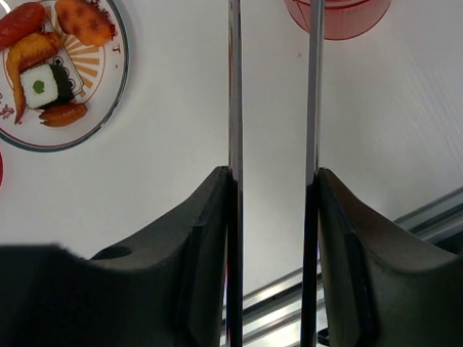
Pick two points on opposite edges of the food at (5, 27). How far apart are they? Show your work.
Actual size ≈ 2.6 cm
Endpoints: (1, 19), (14, 42)
Size in the image = sqrt((14 - 1)^2 + (42 - 19)^2) = 26 px
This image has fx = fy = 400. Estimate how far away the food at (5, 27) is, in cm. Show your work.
Distance = focal length * actual size / size in the image = 400 * 2.6 / 26 = 40.0 cm
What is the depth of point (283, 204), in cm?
40.7
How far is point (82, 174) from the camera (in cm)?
43.9
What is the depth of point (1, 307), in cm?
3.2
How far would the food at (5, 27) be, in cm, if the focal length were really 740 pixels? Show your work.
Distance = focal length * actual size / size in the image = 740 * 2.6 / 26 = 74.0 cm
